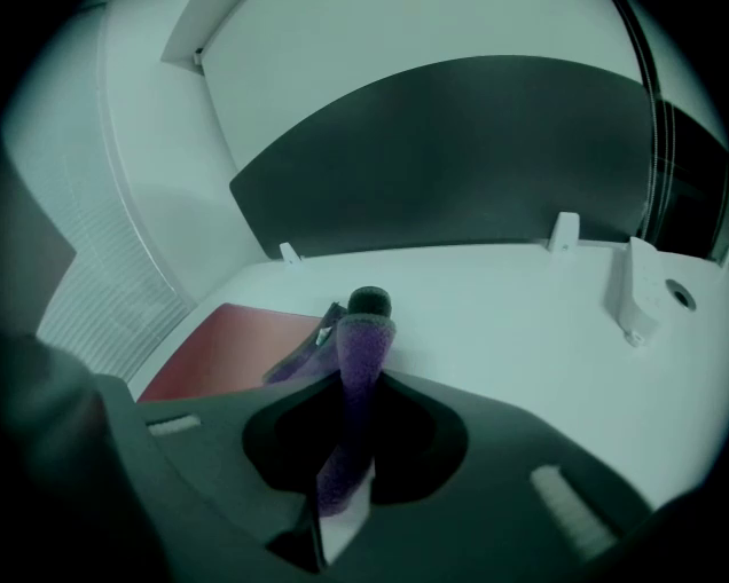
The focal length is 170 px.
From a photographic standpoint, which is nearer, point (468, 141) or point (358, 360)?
point (358, 360)

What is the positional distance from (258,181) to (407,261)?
0.355m

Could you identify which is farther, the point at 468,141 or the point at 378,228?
the point at 378,228

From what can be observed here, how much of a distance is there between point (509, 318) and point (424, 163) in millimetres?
214

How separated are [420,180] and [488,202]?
10.1 centimetres

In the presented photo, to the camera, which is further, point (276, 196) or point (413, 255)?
point (276, 196)

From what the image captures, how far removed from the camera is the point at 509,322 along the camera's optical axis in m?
0.138

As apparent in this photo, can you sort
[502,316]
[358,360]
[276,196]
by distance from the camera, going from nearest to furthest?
[358,360], [502,316], [276,196]

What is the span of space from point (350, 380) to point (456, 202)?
255 millimetres

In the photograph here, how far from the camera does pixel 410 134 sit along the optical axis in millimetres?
174

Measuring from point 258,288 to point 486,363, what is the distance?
45.9 centimetres

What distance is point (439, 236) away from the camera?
25.7cm

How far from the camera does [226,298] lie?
1.430 feet

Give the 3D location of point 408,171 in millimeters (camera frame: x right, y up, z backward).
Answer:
(62, 167, -208)

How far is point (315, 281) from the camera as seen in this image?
0.317 meters

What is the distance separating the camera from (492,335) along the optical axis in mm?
137

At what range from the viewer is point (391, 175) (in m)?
0.221

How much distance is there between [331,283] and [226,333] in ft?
0.761

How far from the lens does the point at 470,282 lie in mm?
191

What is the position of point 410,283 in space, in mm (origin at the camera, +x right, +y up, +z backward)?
(62, 11, -229)

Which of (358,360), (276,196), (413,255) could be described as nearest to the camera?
(358,360)

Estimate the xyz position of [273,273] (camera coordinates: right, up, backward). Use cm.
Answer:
(-24.2, 4.8, -42.8)

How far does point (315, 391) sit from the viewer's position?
7.6cm
